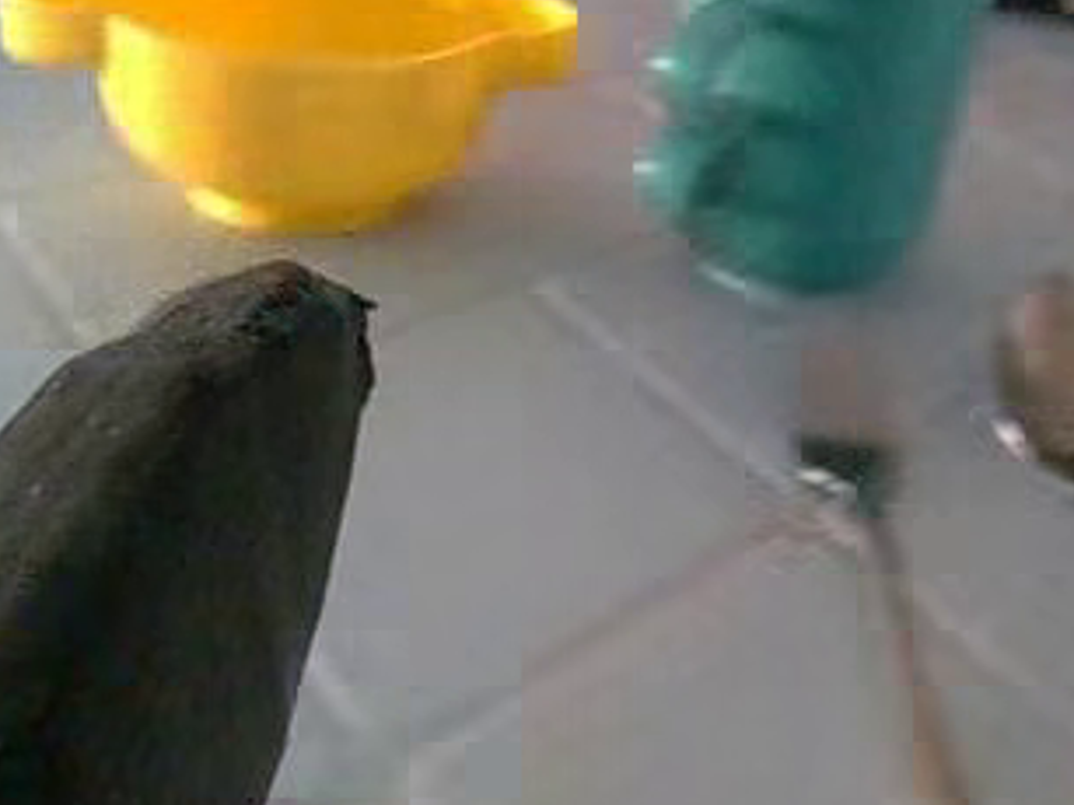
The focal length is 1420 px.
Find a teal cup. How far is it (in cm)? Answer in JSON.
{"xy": [809, 75], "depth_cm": 34.1}
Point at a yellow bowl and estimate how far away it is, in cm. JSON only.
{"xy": [299, 82], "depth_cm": 33.1}
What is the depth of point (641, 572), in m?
0.271
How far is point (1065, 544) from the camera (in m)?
0.299
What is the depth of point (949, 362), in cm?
36.2
